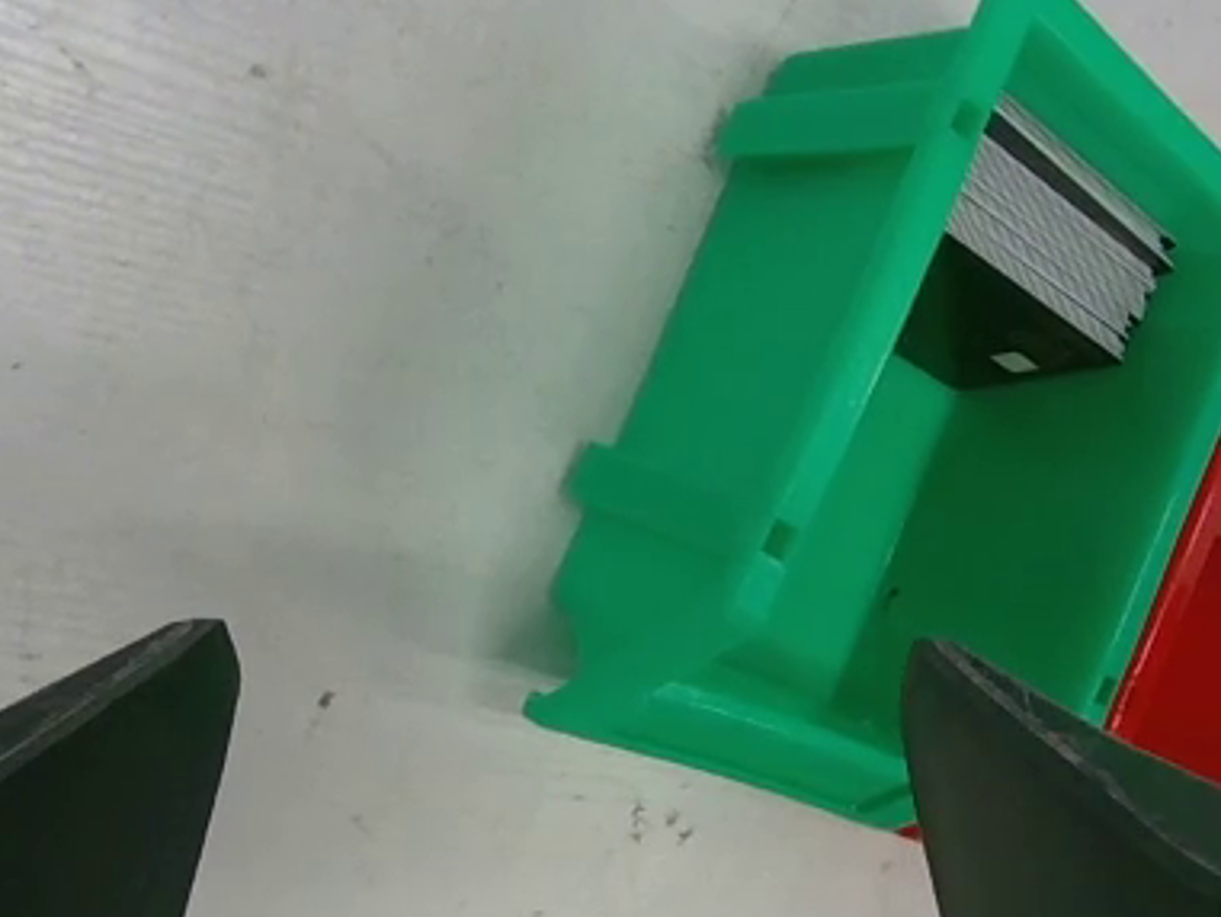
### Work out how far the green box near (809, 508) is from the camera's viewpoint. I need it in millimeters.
Roughly 240 millimeters.

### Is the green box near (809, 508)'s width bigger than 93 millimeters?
Yes.

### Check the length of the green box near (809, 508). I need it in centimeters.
Roughly 18.7 centimeters.

